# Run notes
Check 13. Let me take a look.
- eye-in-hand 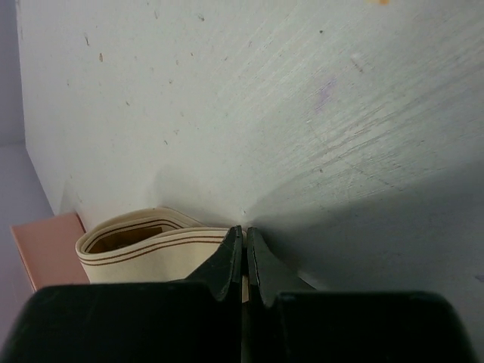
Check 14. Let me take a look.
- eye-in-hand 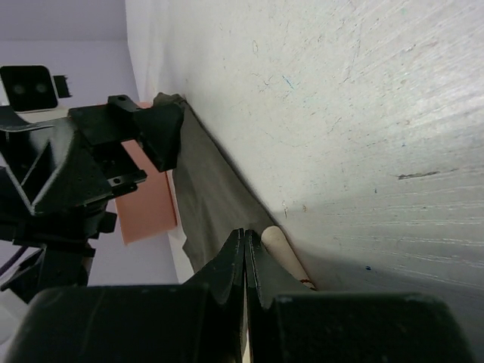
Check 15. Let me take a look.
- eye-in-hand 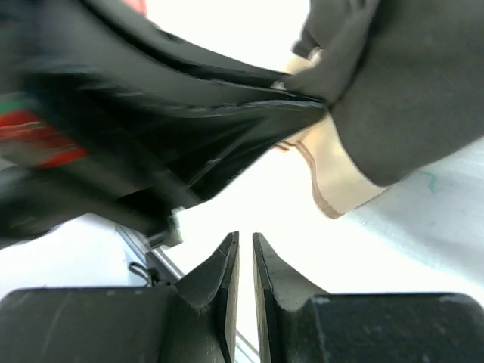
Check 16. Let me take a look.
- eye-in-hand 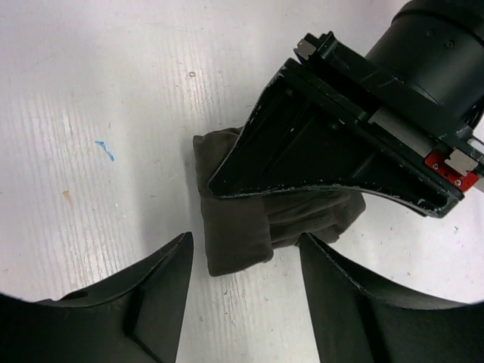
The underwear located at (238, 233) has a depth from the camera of 179 millimeters.
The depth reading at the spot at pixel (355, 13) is 261 millimeters.
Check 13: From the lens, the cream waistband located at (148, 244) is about 169 millimeters away.
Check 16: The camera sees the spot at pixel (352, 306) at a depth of 80 millimeters.
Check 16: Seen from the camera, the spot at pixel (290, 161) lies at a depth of 157 millimeters.
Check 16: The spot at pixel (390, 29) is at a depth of 144 millimeters.
